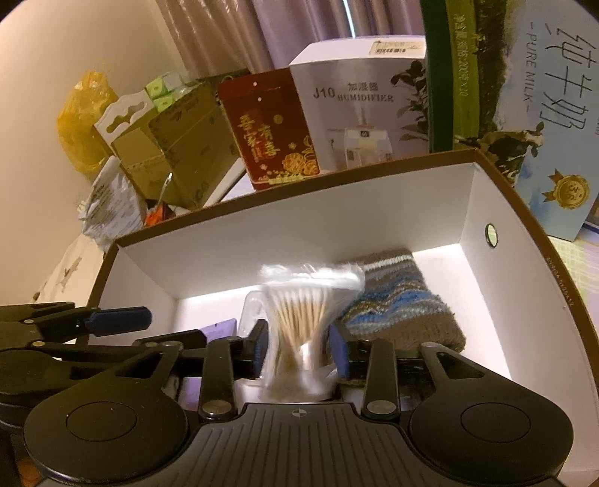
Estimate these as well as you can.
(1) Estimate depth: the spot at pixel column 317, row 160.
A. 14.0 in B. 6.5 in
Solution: A.
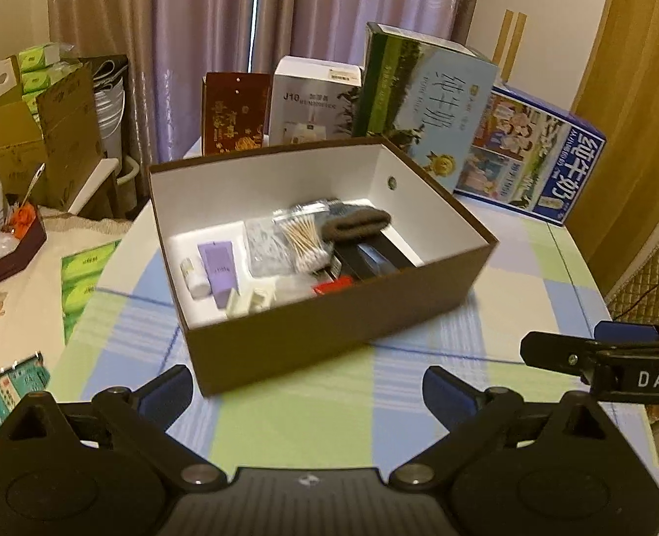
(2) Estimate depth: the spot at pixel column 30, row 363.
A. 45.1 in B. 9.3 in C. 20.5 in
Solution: C.
